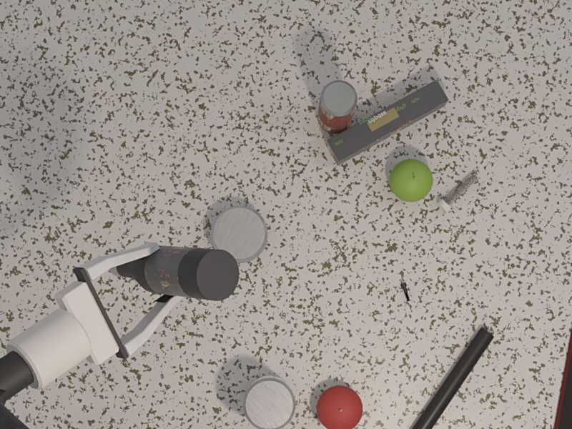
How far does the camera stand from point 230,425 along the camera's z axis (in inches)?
62.23

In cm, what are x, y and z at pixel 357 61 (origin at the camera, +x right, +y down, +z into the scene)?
(11.2, -23.9, 165.0)

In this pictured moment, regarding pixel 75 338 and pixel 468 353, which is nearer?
pixel 75 338

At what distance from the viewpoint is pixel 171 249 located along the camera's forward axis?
50.19 inches

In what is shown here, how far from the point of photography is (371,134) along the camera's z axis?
1.59m

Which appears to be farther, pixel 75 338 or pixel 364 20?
pixel 364 20

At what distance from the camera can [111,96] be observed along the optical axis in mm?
1642

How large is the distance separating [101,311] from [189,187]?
0.41m

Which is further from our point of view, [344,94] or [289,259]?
[289,259]

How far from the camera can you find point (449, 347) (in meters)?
1.60

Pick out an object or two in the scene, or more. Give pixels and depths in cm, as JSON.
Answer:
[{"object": "box", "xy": [387, 122], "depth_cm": 159.4}]

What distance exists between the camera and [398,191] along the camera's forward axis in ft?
5.18

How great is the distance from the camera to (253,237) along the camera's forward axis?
5.185 feet

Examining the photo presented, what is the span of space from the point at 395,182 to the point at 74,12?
56.9 cm

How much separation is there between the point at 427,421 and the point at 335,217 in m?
0.33

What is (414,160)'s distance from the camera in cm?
158.4

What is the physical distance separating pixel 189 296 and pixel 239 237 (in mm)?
346

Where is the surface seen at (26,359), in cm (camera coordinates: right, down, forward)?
(-28.7, 16.0, 117.1)
